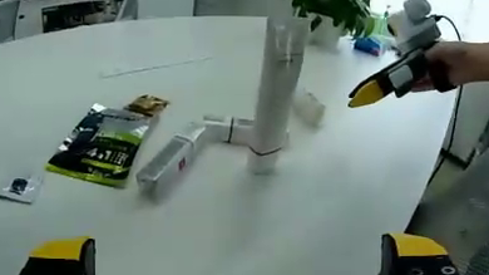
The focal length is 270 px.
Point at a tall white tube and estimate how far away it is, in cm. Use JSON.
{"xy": [286, 33], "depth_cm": 24.2}
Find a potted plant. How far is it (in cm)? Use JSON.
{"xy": [336, 4], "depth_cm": 93.2}
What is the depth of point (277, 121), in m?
0.288
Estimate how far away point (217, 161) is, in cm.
33.6
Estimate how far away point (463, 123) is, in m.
1.722
